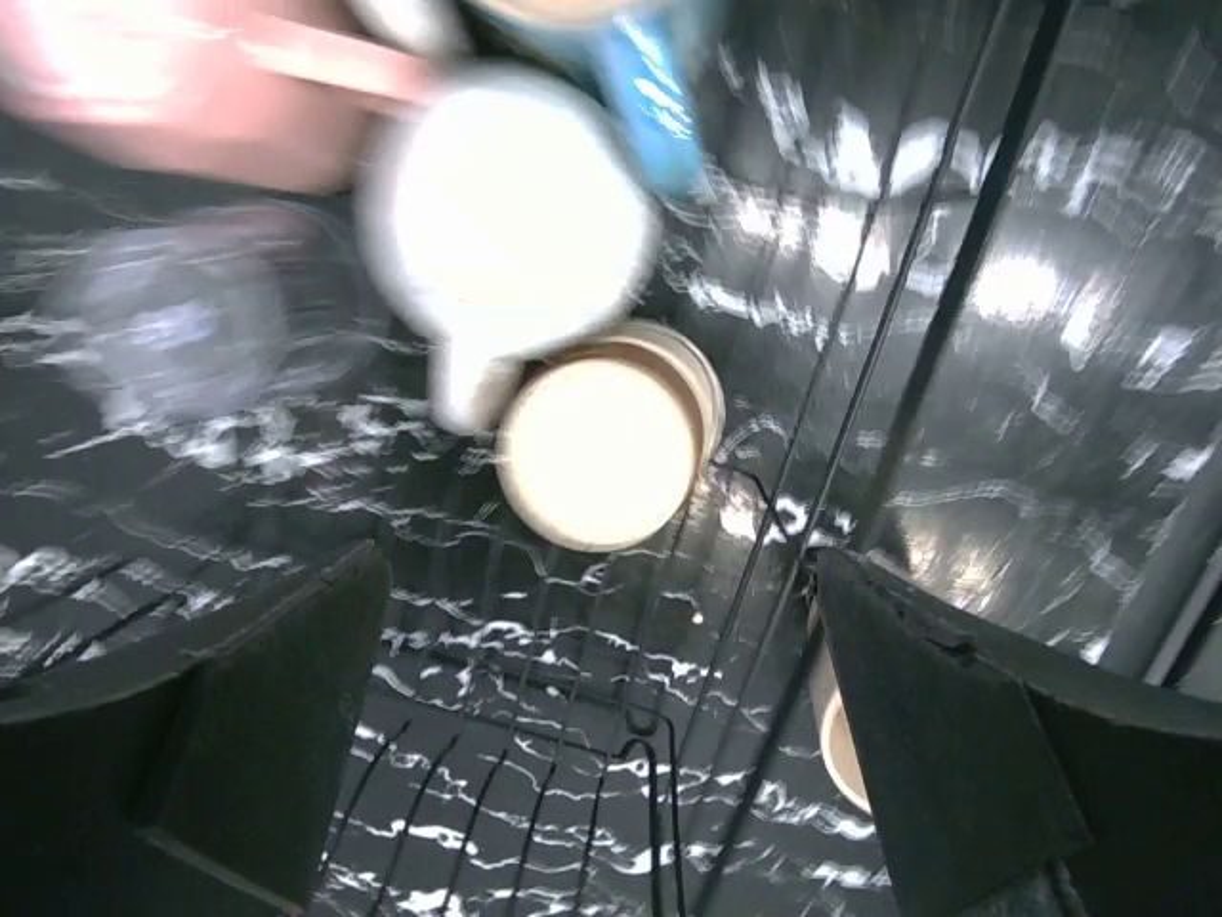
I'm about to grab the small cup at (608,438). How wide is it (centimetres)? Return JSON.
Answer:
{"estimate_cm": 6.5}
